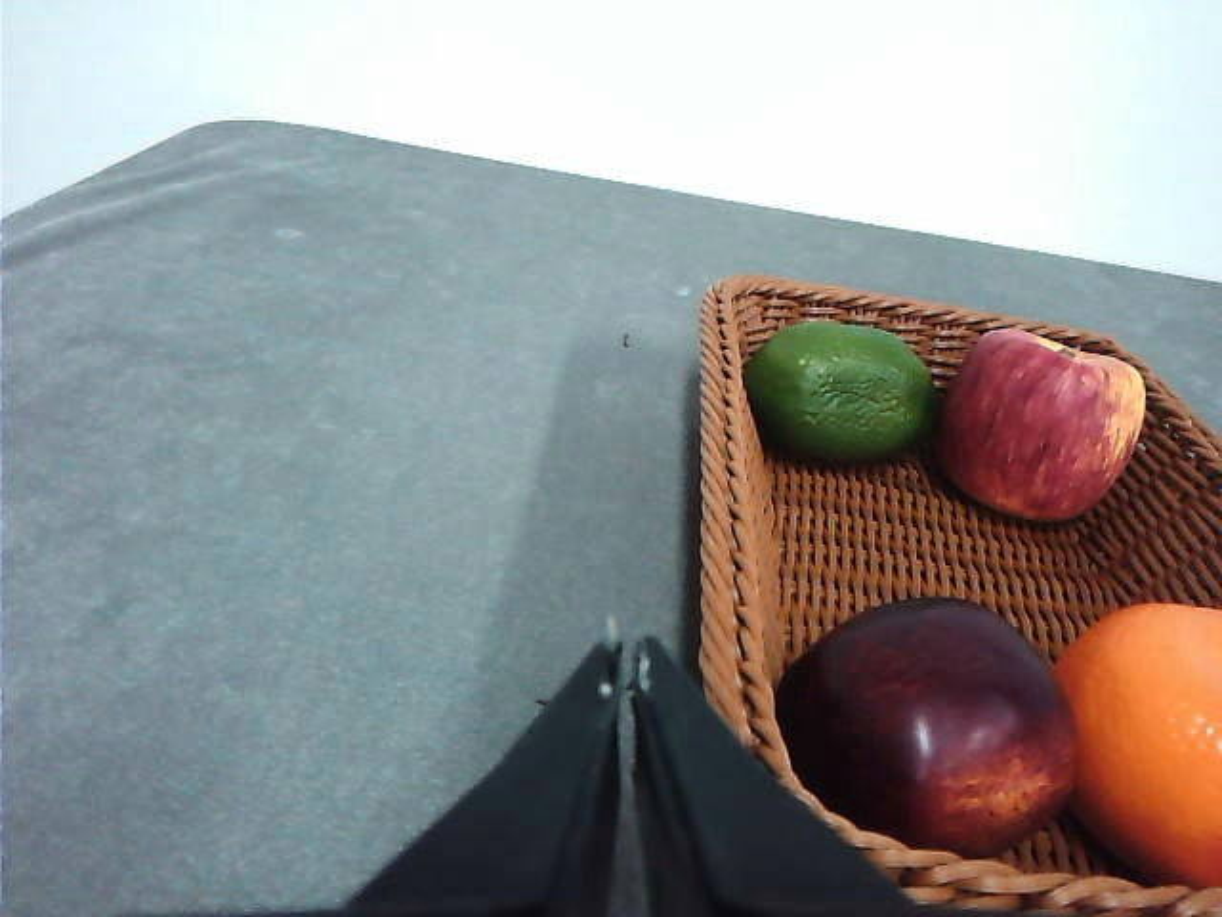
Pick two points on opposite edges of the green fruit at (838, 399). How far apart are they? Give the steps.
Real size: about 5.6 cm
Endpoints: (834, 460), (844, 323)
Size in the image = sqrt((844 - 834)^2 + (460 - 323)^2) = 137 px
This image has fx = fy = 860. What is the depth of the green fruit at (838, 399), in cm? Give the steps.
Depth = focal length * real size / size in the image = 860 * 5.6 / 137 = 35.2 cm
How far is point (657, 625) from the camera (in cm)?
29.3
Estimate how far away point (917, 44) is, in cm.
64.9
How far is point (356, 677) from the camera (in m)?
0.257
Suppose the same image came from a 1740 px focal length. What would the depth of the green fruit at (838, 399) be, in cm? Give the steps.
Depth = focal length * real size / size in the image = 1740 * 5.6 / 137 = 71.1 cm
